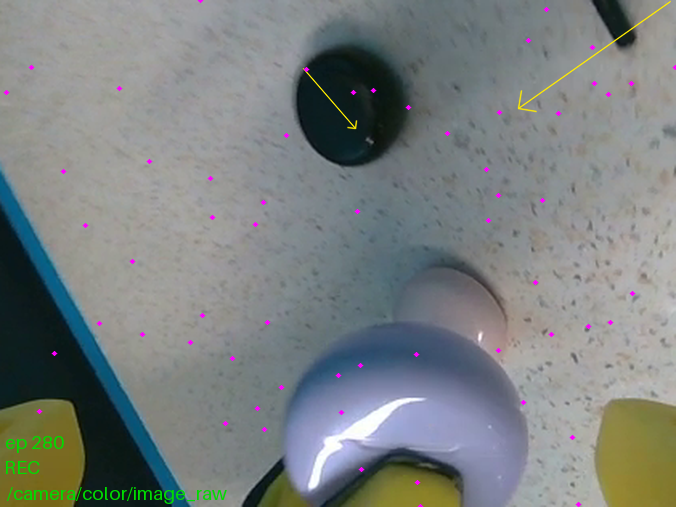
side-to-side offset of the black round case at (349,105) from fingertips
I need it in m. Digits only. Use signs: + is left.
-0.006
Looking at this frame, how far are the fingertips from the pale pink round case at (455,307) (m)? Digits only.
0.159
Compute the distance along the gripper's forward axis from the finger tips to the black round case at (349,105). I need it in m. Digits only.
0.164
